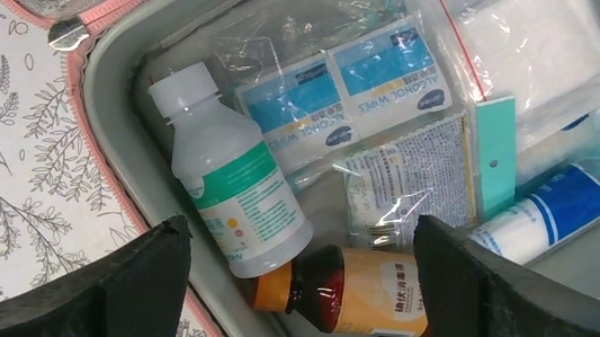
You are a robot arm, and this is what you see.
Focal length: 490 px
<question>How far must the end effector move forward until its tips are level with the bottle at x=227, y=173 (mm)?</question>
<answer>55</answer>
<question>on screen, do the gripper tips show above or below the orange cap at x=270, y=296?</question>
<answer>Above.</answer>
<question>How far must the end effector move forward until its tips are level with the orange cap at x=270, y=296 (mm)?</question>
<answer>22</answer>
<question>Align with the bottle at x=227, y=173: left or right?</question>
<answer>left</answer>
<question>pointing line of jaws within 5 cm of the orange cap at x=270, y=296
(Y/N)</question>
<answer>N.</answer>
